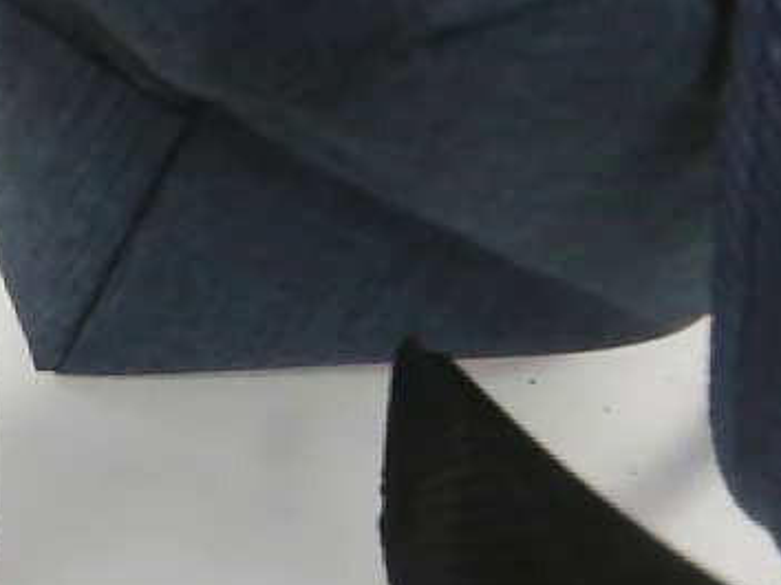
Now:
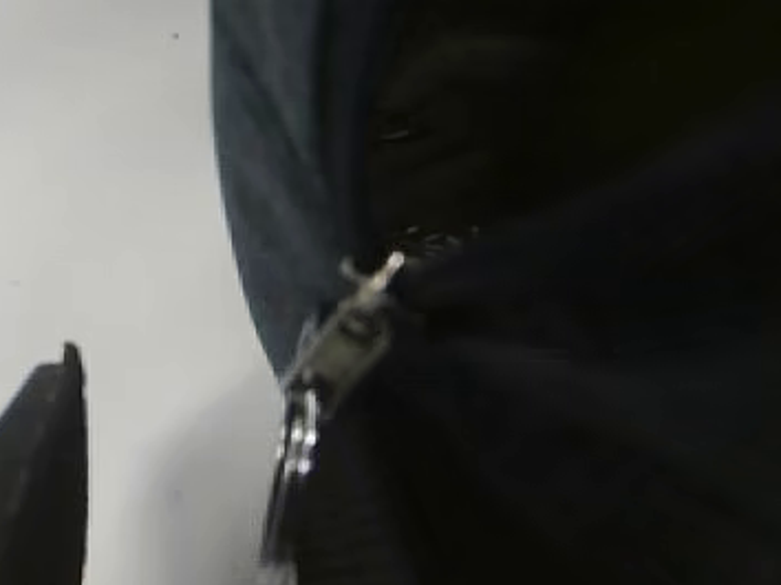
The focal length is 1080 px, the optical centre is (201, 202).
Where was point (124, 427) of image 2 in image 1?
out of view
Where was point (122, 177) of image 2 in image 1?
out of view
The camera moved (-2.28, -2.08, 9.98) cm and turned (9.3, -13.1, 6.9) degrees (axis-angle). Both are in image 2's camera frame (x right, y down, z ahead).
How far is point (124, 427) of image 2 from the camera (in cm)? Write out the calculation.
Match in image 1: out of view, so can't triangulate
Estimated depth ≈ 17.2 cm
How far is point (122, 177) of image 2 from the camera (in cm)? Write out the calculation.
Match in image 1: out of view, so can't triangulate
Estimated depth ≈ 19.8 cm
